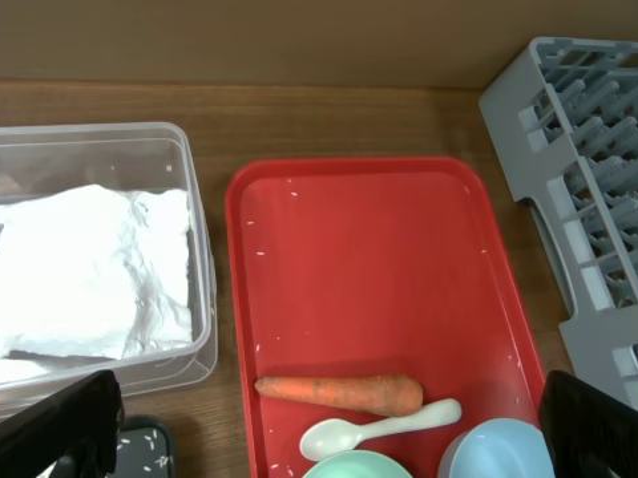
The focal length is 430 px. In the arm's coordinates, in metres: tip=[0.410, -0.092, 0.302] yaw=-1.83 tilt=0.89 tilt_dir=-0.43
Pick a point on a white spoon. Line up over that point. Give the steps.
White spoon: pixel (335, 436)
Going straight down, the gripper lands at: (256, 418)
Offset right in the picture: about 0.068 m
Offset up in the picture: about -0.014 m
Picture right, in the arm's axes = (cos(yaw), sin(yaw)) = (cos(-1.83), sin(-1.83)) = (-0.256, -0.967)
Picture up, in the arm's axes = (-sin(yaw), cos(yaw)) = (0.967, -0.256)
Move = offset right * picture right + offset up * picture up = 0.068 * (-0.256, -0.967) + (-0.014) * (0.967, -0.256) = (-0.031, -0.062) m
Goal = tip + move = (0.410, -0.092) + (-0.031, -0.062) = (0.379, -0.154) m
Distance to move = sqrt((-0.031)^2 + (-0.062)^2) = 0.069 m
Already lined up (within 0.02 m)? 0.069 >= 0.02, so no
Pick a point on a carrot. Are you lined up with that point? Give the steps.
Carrot: pixel (384, 396)
Going straight down, the gripper lands at: (256, 418)
Offset right in the picture: about 0.106 m
Offset up in the picture: about 0.019 m
Picture right, in the arm's axes = (cos(yaw), sin(yaw)) = (cos(-1.83), sin(-1.83)) = (-0.256, -0.967)
Picture up, in the arm's axes = (-sin(yaw), cos(yaw)) = (0.967, -0.256)
Move = offset right * picture right + offset up * picture up = 0.106 * (-0.256, -0.967) + 0.019 * (0.967, -0.256) = (-0.009, -0.107) m
Goal = tip + move = (0.410, -0.092) + (-0.009, -0.107) = (0.401, -0.199) m
Distance to move = sqrt((-0.009)^2 + (-0.107)^2) = 0.107 m
Lined up (within 0.02 m)? 0.107 >= 0.02, so no
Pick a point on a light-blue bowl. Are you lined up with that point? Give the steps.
Light-blue bowl: pixel (500, 450)
Going straight down, the gripper lands at: (256, 418)
Offset right in the picture: about 0.226 m
Offset up in the picture: about -0.026 m
Picture right, in the arm's axes = (cos(yaw), sin(yaw)) = (cos(-1.83), sin(-1.83)) = (-0.256, -0.967)
Picture up, in the arm's axes = (-sin(yaw), cos(yaw)) = (0.967, -0.256)
Move = offset right * picture right + offset up * picture up = 0.226 * (-0.256, -0.967) + (-0.026) * (0.967, -0.256) = (-0.083, -0.212) m
Goal = tip + move = (0.410, -0.092) + (-0.083, -0.212) = (0.327, -0.304) m
Distance to move = sqrt((-0.083)^2 + (-0.212)^2) = 0.228 m
Lined up (within 0.02 m)? 0.228 >= 0.02, so no
